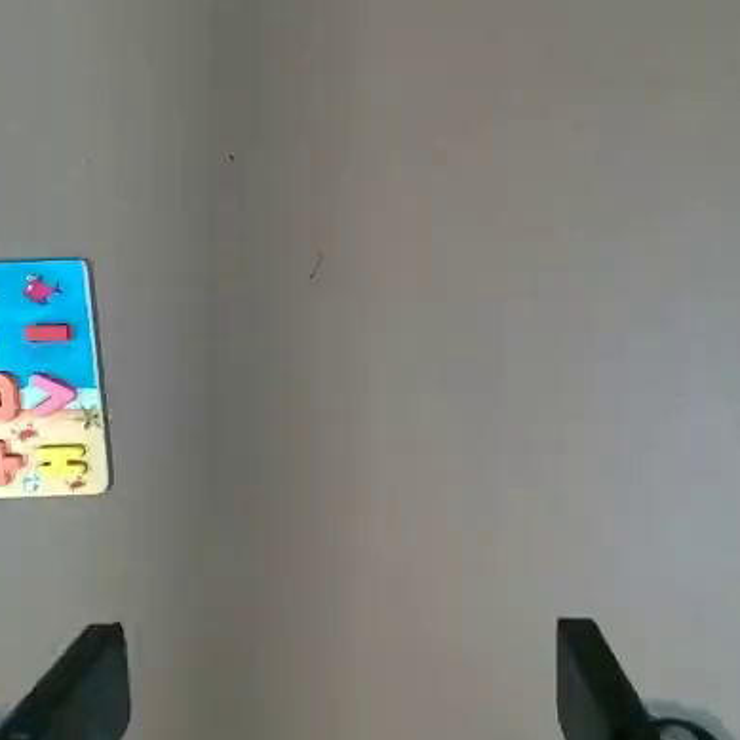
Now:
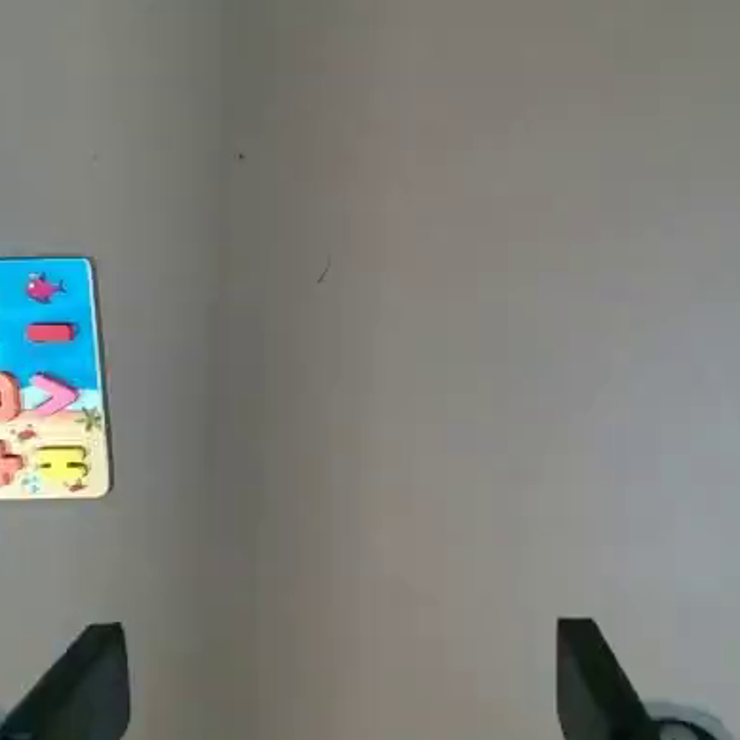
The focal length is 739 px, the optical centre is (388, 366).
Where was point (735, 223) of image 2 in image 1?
[716, 212]
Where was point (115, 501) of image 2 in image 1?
[115, 498]
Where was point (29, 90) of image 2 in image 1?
[24, 97]
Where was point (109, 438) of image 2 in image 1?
[107, 436]
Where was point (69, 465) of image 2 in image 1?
[69, 463]
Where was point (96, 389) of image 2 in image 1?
[94, 388]
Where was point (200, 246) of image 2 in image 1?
[193, 245]
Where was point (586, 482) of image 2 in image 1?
[577, 470]
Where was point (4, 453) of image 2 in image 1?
[5, 452]
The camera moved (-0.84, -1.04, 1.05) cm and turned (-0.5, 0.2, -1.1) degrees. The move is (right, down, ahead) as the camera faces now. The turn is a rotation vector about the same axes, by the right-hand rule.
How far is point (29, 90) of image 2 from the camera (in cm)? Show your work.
In image 1: (24, 97)
Lens distortion: small
Without the rotation = (24, 97) rotated by (0.5, -0.2, 1.1) degrees = (25, 82)
Shift in y = 82 - 90 = -8 px, too small to triangulate
Depth ≈ 51.0 cm
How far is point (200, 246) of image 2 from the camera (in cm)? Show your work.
In image 1: (193, 245)
Lens distortion: small
Without the rotation = (193, 245) rotated by (0.5, -0.2, 1.1) degrees = (192, 234)
Shift in y = 234 - 246 = -12 px
Pixels from centre = 234 - 366 = -132 px
Depth = (focal length · move down - pixels from centre · move ahead) / shift = (739 · (-1.04) - (-132) · 1.05) / (-12) = (-768.56 - (-138.6)) / (-12) = -629.96 / (-12) = 52.5 cm
